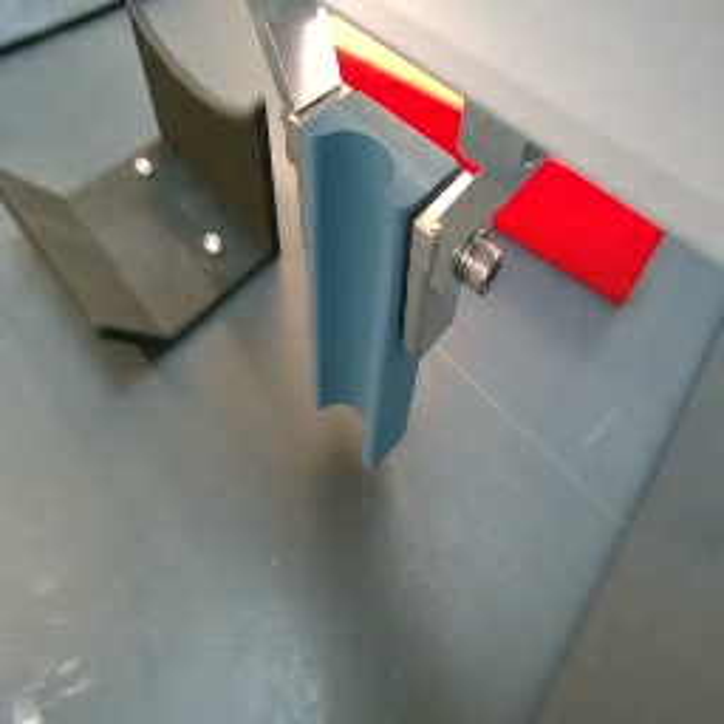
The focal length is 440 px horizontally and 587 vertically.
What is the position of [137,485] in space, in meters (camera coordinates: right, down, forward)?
(-0.098, 0.042, 0.199)

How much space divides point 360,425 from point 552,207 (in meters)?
0.146

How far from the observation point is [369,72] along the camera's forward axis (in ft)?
0.909

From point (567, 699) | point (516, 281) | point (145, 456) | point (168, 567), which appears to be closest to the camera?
point (567, 699)

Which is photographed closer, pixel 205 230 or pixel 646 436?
pixel 646 436

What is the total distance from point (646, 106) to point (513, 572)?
0.161 metres

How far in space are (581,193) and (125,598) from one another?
0.264m

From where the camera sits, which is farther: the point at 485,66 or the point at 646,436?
the point at 646,436

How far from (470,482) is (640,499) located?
3.12 inches

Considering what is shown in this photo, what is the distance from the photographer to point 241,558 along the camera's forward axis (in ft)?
0.610

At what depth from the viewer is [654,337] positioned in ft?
0.809

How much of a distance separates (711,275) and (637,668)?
0.211 meters

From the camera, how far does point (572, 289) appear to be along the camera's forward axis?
10.26 inches

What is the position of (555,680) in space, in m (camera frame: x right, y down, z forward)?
(0.075, 0.089, 0.162)

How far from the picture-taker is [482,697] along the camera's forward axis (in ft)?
0.543

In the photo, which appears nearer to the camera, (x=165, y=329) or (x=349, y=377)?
(x=349, y=377)

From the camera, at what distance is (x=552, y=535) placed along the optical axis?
19.5 centimetres

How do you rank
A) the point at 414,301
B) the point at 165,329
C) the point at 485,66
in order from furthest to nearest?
the point at 165,329 > the point at 414,301 > the point at 485,66

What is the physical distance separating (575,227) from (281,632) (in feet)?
0.719

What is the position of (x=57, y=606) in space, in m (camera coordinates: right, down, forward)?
(-0.118, 0.074, 0.175)

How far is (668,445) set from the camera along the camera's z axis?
8.18 inches

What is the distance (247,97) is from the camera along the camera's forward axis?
341mm

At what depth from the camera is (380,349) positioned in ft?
0.469
